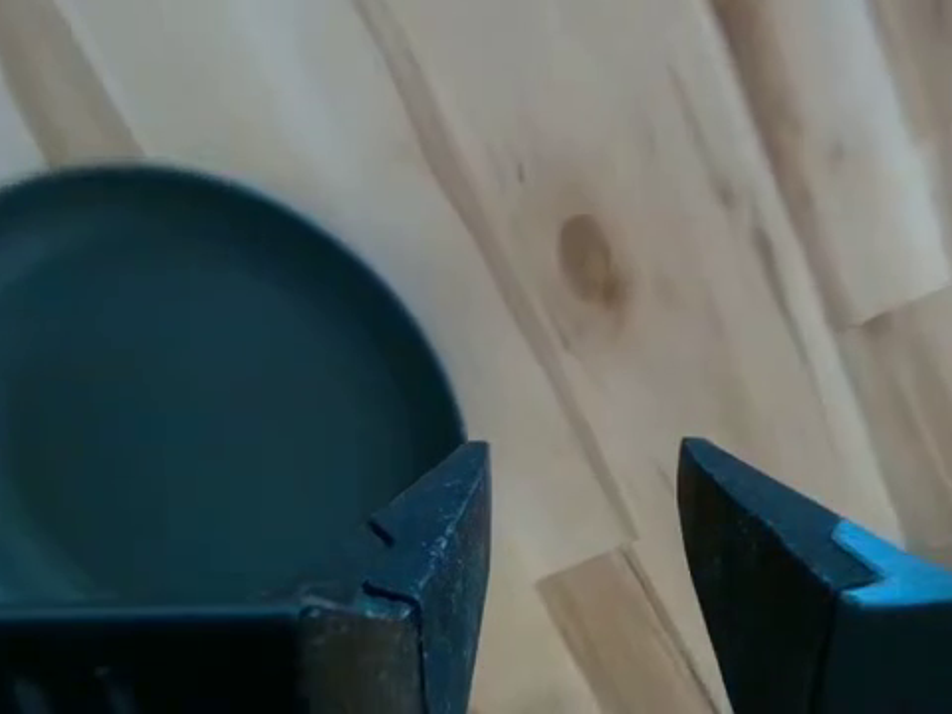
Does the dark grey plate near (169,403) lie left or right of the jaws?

Left

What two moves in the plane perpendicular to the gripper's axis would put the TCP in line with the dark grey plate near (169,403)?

Left by 5.3 inches, down by 1.5 inches

